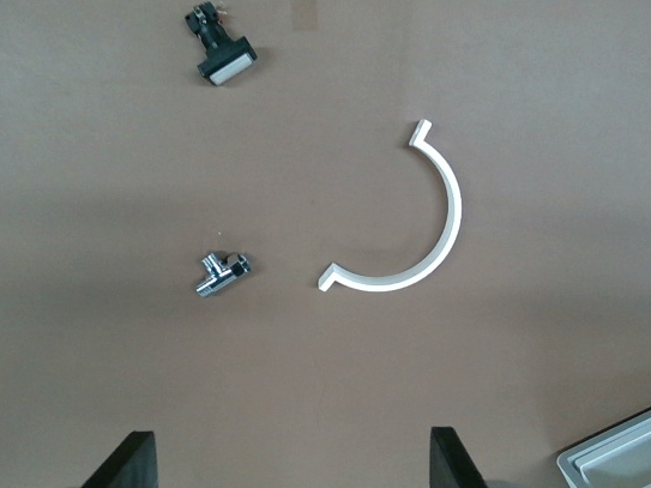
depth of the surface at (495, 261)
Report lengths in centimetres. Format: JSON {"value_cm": 49.3}
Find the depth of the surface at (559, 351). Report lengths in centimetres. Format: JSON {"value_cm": 51.9}
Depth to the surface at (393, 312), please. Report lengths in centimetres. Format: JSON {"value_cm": 50.2}
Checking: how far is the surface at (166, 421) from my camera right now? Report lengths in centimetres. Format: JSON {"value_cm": 52.4}
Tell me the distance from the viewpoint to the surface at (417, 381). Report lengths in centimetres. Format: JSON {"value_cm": 52.2}
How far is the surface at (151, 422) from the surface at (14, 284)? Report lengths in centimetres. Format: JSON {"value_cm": 21.0}
